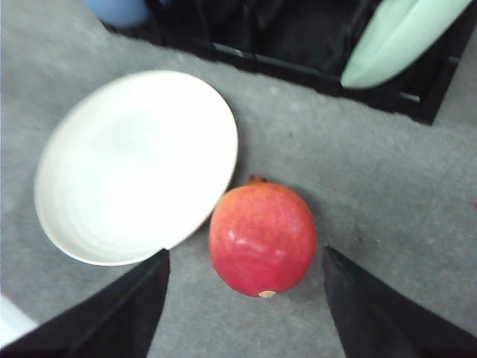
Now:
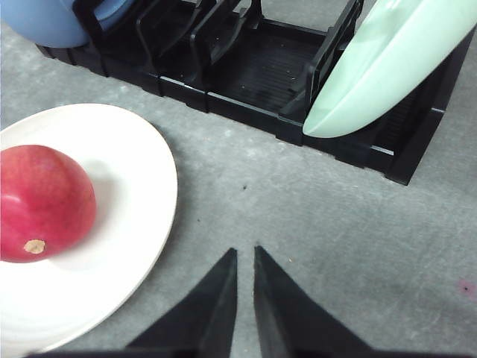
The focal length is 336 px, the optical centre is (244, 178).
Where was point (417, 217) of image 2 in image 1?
[438, 151]
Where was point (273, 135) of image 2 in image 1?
[313, 89]
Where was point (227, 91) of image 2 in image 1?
[272, 53]
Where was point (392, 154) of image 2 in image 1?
[418, 99]
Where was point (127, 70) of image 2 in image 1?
[184, 40]
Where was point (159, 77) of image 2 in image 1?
[214, 45]
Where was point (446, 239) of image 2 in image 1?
[462, 167]
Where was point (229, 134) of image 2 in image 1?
[274, 91]
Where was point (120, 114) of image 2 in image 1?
[183, 79]
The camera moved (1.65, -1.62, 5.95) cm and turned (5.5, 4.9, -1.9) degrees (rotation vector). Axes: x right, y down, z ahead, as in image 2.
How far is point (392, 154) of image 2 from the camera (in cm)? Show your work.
Match in image 1: (418, 99)
Lens distortion: small
Without the rotation = (418, 99) rotated by (-5.5, -4.9, 1.9) degrees = (382, 140)
Shift in y = 140 - 154 = -14 px
Pixels from centre = 140 - 178 = -38 px
Depth = (focal length * move down - pixels from centre * move ahead) / shift = (336 * (-1.62) - (-38) * 5.95) / (-14) = (-544.32 - (-226.1)) / (-14) = -318.22 / (-14) = 22.7 cm
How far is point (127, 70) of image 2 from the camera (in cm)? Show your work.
Match in image 1: (184, 40)
Lens distortion: small
Without the rotation = (184, 40) rotated by (-5.5, -4.9, 1.9) degrees = (160, 72)
Shift in x = 160 - 127 = 33 px
Pixels from centre = 160 - 244 = -84 px
Depth = (focal length * move right - pixels from centre * move ahead) / shift = (336 * 1.65 - (-84) * 5.95) / 33 = (554.4 - (-499.8)) / 33 = 1054.2 / 33 = 31.9 cm
